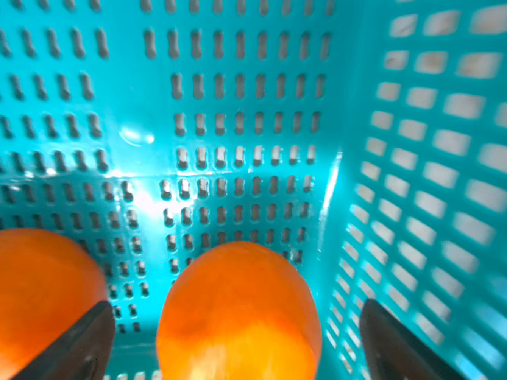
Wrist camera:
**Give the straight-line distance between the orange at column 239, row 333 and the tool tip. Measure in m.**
0.007

